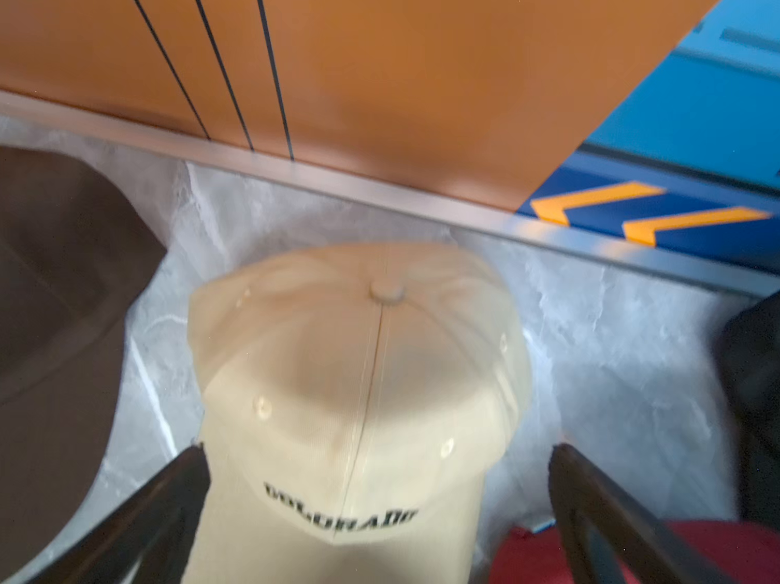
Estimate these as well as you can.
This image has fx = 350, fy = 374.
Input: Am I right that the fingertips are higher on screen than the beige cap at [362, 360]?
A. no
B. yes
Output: A. no
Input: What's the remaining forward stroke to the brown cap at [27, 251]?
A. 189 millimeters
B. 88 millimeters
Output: B. 88 millimeters
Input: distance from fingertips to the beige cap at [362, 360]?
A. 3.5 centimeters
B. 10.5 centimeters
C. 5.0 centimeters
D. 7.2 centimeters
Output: C. 5.0 centimeters
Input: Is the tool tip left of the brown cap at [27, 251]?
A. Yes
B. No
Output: B. No
